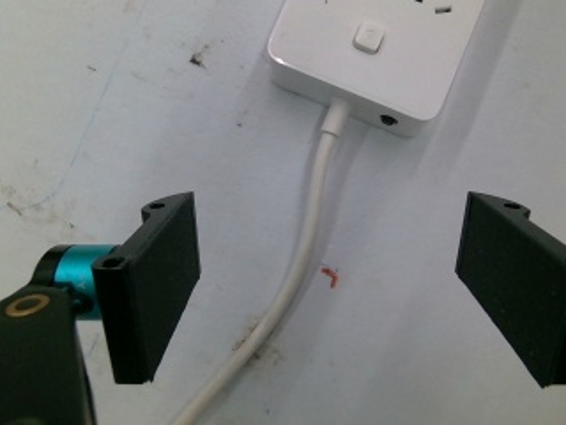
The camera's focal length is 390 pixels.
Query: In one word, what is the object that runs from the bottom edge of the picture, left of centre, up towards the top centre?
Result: Cable
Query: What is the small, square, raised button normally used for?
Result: It is normally used to turn the electrical power on or off.
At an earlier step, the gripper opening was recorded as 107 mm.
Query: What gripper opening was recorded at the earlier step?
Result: 107 mm
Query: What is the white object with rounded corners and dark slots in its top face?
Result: A power strip
Query: Compute the norm of the vector from point [38, 73] to the square switch at [370, 38]. Measure in centimeters.
Result: 18.0 cm
Query: whether point [559, 301] is farther from the viewer than point [404, 231]
Result: no
Query: Say which is nearer to the lens: point [204, 98] or the square switch at [370, 38].
Result: the square switch at [370, 38]
